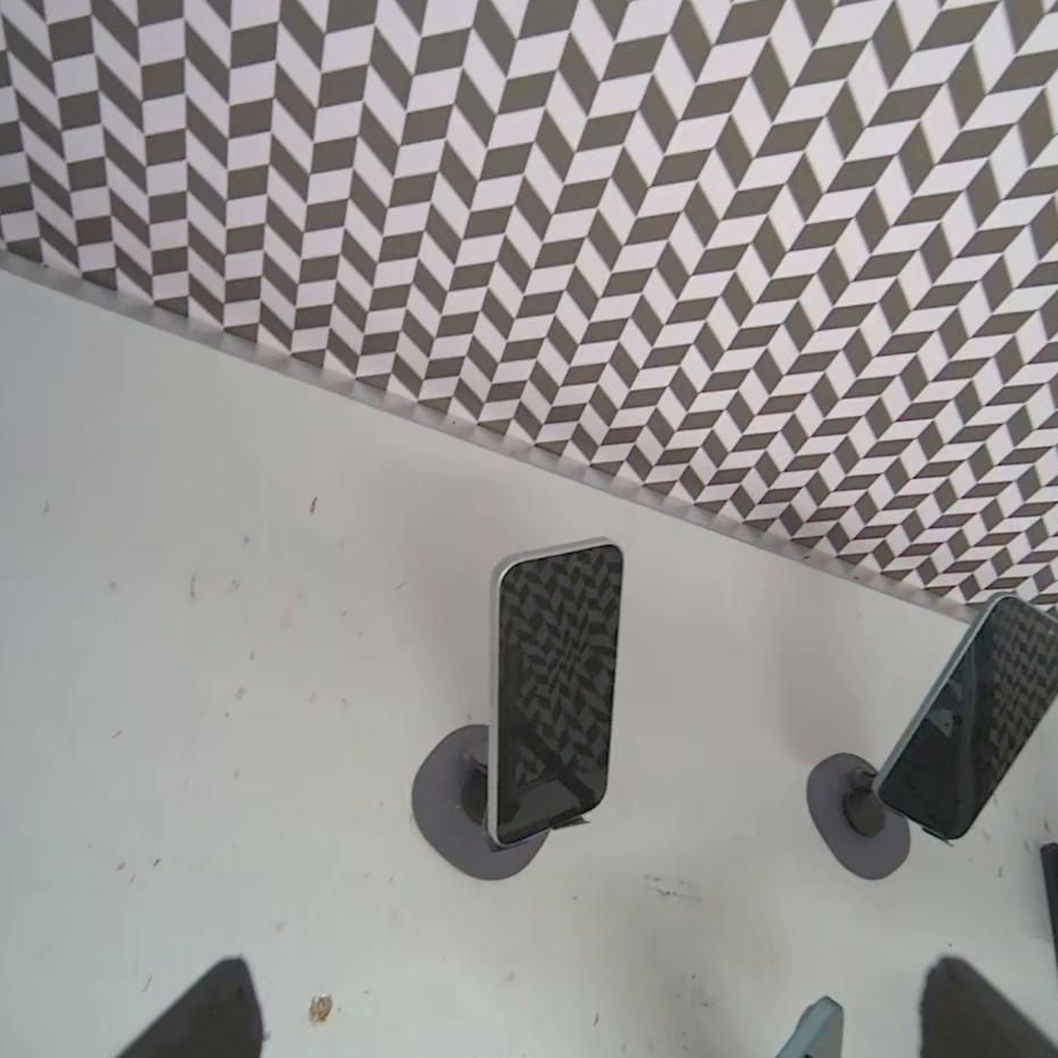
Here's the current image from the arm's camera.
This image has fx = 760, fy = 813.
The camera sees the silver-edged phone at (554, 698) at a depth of 14.8 inches.
